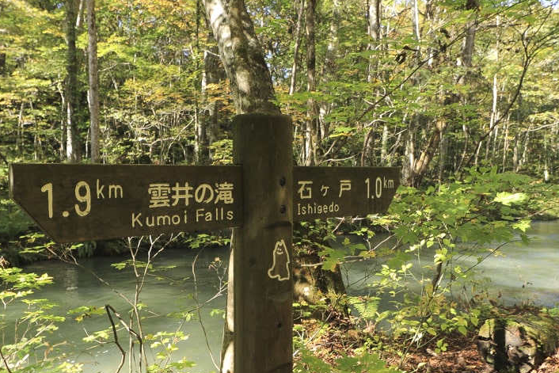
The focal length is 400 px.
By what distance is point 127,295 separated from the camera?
271 inches

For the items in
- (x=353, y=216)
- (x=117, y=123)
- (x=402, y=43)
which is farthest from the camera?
(x=117, y=123)

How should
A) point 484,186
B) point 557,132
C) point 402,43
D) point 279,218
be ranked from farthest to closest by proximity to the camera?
point 557,132 > point 402,43 > point 484,186 > point 279,218

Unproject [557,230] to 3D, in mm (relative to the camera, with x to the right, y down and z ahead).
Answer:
(8975, 1403, 13235)

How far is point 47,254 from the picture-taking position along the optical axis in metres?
8.73

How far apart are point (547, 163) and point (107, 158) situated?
2444 cm

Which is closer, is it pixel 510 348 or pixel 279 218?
pixel 279 218

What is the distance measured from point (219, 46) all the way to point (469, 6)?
80.8 inches

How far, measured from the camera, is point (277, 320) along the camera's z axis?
1392 mm

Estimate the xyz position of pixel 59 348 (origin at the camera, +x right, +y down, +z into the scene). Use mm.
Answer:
(-2746, 2003, 5101)

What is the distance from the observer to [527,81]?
1359 centimetres

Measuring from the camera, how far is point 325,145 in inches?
317

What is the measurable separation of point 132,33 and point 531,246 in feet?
46.5

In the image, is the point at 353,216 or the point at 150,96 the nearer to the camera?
the point at 353,216

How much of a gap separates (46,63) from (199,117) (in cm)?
456

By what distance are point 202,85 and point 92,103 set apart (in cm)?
432

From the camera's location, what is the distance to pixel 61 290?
7.43 meters

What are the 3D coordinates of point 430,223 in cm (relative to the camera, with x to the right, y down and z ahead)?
(113, 27, 305)

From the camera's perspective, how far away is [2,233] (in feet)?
30.6

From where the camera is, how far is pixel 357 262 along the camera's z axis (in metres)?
7.27

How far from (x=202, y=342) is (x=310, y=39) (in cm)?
413

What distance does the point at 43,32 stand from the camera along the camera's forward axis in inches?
455

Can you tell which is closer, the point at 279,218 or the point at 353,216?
the point at 279,218
